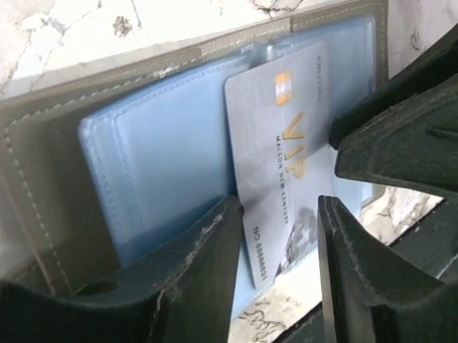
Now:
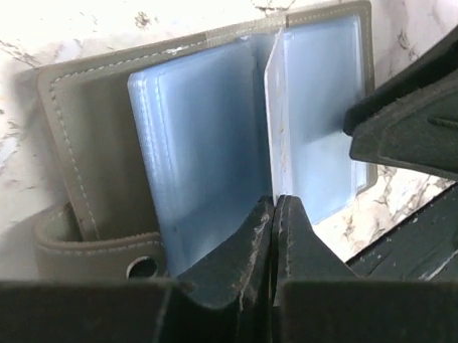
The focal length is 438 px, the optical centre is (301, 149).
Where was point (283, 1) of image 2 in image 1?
[290, 0]
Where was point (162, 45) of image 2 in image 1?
[147, 65]
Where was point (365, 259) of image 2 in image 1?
hidden
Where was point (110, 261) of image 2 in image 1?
hidden
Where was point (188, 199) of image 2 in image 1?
hidden
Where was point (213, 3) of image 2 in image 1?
[209, 5]
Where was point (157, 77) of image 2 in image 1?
[141, 110]
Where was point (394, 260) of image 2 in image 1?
hidden
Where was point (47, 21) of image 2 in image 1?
out of view
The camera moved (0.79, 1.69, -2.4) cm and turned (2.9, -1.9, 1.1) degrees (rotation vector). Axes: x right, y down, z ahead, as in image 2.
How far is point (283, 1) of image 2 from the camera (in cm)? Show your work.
Match in image 1: (290, 0)
Lens distortion: small
Corrected for the turn = (290, 0) rotated by (-2.9, 1.9, -1.1) degrees = (302, 24)
Disparity in y = 24 - 1 = 23 px
Pixels from centre = 24 - 149 = -125 px
Depth = (focal length × move down - pixels from centre × move ahead) / disparity = (438 × 1.69 - (-125) × (-2.4)) / 23 = (740.22 - 300) / 23 = 440.22 / 23 = 19.1 cm
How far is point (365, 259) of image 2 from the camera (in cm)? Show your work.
Match in image 1: hidden, so can't triangulate
Depth ≈ 27.9 cm
